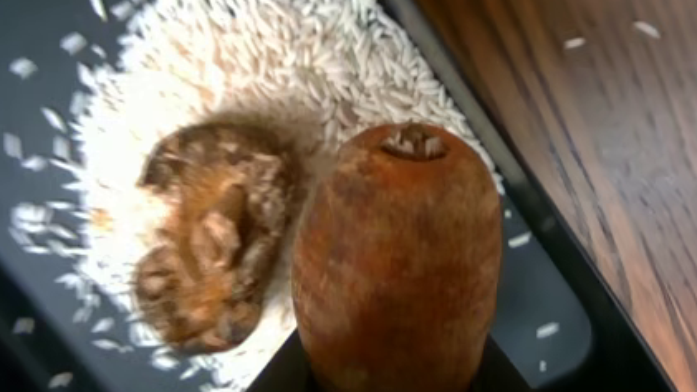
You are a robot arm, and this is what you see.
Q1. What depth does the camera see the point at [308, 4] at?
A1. Roughly 13.8 cm from the viewpoint.

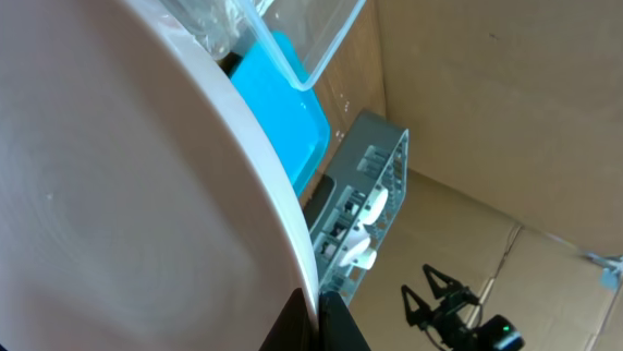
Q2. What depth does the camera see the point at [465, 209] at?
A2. Roughly 120.2 cm from the viewpoint.

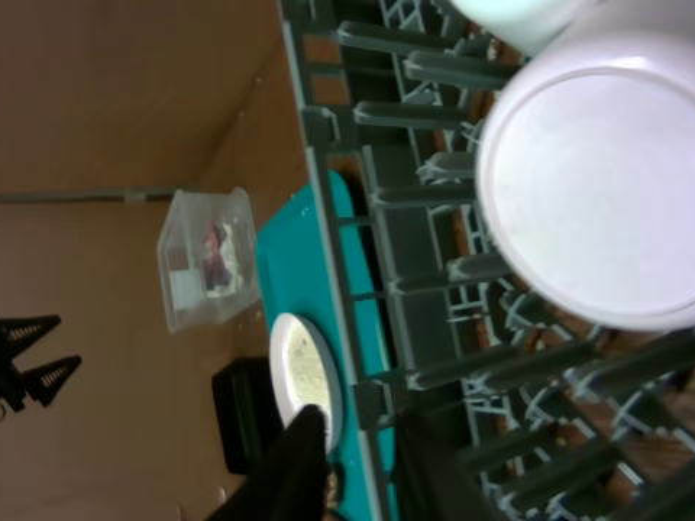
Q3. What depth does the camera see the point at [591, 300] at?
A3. Roughly 15.1 cm from the viewpoint.

